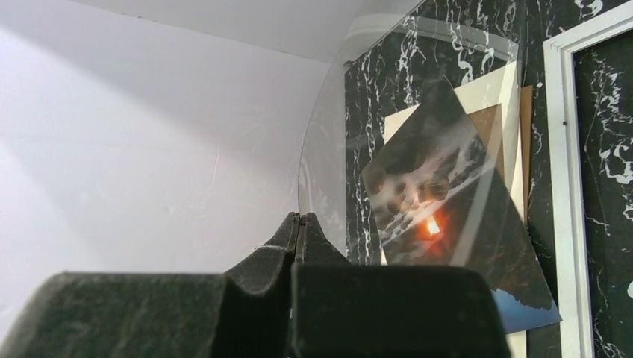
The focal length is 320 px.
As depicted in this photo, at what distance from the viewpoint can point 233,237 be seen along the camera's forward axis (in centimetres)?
73.4

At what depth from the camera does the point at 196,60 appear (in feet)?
2.48

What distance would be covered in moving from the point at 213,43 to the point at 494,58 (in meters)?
0.62

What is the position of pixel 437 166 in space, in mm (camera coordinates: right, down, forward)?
(205, -27, 551)

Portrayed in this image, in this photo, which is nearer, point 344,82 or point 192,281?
point 192,281

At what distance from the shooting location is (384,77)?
724mm

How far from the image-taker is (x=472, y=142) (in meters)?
0.49

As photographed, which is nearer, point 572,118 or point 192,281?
point 192,281

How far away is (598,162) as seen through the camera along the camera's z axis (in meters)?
0.34

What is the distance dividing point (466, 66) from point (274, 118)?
460mm

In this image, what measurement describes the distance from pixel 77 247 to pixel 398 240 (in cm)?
62.1

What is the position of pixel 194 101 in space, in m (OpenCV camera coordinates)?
(-0.282, -0.185, 0.742)

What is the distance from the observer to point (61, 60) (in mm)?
646

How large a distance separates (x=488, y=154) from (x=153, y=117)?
0.66 meters

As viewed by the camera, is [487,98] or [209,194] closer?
[487,98]

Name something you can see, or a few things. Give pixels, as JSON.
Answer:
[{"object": "clear pane", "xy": [328, 149]}]

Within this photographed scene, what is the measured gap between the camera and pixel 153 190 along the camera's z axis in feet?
2.24

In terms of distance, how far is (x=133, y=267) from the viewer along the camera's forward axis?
25.50 inches
